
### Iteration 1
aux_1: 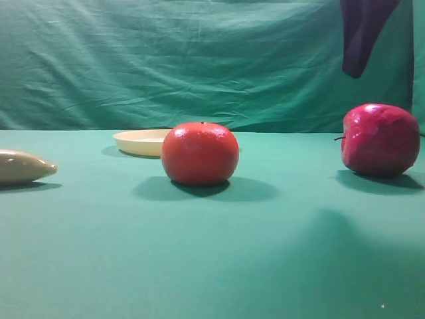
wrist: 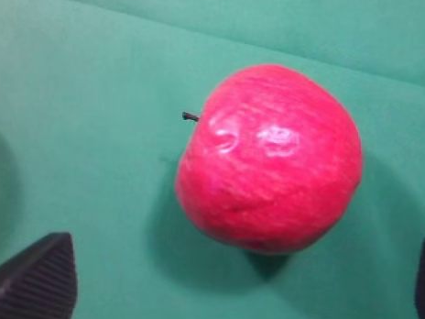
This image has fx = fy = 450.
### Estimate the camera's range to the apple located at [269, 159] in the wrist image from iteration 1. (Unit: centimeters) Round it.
15

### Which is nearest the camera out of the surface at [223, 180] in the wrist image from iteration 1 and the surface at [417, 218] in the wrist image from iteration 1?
surface at [223, 180] in the wrist image from iteration 1


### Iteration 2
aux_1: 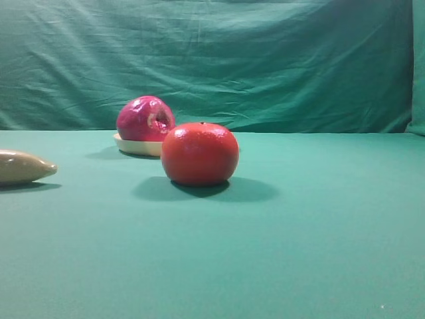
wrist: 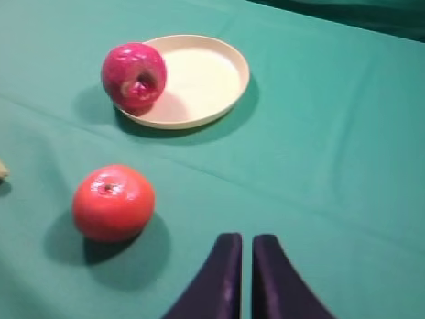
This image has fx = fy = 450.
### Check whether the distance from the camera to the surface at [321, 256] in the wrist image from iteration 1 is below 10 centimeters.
No.

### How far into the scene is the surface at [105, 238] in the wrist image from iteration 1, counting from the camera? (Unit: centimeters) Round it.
23

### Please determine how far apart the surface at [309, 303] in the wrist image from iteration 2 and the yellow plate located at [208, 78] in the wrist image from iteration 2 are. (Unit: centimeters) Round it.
55

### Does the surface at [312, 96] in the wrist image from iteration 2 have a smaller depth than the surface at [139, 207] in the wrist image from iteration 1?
No.

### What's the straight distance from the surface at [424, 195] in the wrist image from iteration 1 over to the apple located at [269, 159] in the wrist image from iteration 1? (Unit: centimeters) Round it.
12

